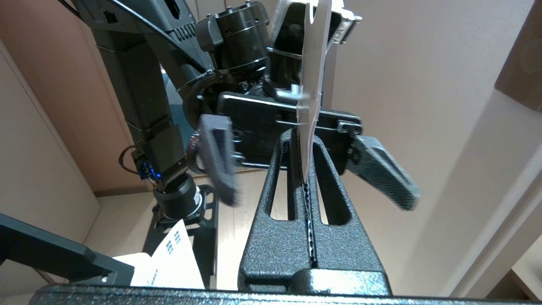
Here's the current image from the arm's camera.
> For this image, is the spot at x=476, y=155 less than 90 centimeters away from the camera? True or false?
true
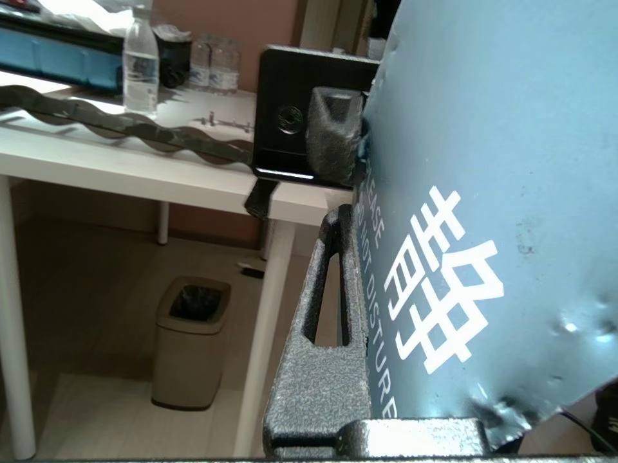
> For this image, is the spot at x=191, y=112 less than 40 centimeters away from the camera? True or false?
false
